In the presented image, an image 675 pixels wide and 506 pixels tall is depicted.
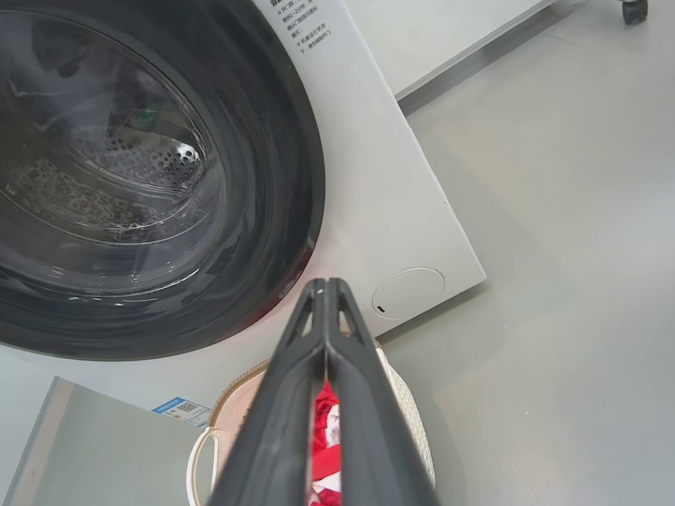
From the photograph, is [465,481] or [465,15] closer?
[465,481]

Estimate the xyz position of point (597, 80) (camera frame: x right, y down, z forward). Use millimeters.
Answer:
(520, -346, 728)

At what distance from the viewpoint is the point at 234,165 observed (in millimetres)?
385

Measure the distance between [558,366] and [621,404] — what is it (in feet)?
0.255

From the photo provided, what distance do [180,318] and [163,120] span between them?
0.778 ft

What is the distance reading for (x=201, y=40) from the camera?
0.302m

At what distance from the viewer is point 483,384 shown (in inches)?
19.32

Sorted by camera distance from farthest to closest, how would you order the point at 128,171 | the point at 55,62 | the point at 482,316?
1. the point at 482,316
2. the point at 128,171
3. the point at 55,62

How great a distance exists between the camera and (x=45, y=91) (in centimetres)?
33.8

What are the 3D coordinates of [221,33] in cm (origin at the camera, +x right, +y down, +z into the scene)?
(-9.2, -17.3, 29.7)

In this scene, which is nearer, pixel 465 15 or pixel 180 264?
pixel 180 264

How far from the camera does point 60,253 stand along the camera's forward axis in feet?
1.436

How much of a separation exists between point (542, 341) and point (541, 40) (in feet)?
2.694

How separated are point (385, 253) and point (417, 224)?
2.16 inches

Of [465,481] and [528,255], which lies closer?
[465,481]

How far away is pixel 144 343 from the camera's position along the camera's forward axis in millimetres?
474

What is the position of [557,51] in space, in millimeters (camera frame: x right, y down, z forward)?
(516, -474, 865)

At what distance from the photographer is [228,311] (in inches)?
18.10

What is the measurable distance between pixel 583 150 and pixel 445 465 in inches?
22.69

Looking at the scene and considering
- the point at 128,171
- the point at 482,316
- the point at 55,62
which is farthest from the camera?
the point at 482,316

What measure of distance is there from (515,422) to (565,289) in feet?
0.662

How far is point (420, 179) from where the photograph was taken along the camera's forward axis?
42.3cm

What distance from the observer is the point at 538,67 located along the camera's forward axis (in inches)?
34.11
